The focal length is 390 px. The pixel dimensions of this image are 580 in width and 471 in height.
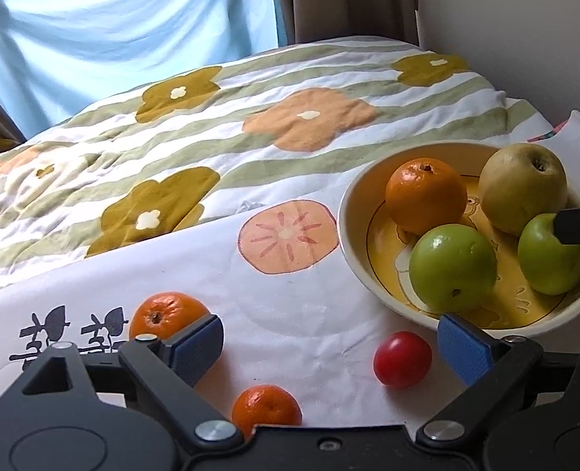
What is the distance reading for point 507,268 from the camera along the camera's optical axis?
0.799 ft

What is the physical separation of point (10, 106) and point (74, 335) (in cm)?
154.8

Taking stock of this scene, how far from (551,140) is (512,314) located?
0.257 metres

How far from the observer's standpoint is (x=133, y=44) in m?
1.295

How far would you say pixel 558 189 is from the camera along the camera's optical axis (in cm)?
22.5

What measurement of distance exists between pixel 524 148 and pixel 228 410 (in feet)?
0.880

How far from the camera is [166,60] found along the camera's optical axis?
1378mm

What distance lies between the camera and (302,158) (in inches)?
28.44

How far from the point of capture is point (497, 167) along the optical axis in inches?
9.70

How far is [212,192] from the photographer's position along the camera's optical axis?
0.683 meters

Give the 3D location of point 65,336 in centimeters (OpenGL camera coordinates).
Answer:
(-19.0, -8.3, -27.7)

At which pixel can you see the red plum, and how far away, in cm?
(402, 360), 19.9 cm

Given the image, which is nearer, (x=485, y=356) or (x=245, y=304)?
(x=485, y=356)

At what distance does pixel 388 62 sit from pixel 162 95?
2.222 feet

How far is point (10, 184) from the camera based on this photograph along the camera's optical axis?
0.863m

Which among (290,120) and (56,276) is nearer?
(56,276)

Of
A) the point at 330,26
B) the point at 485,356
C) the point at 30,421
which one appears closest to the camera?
the point at 30,421

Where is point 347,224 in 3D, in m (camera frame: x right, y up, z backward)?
(0.040, 0.008, -0.266)
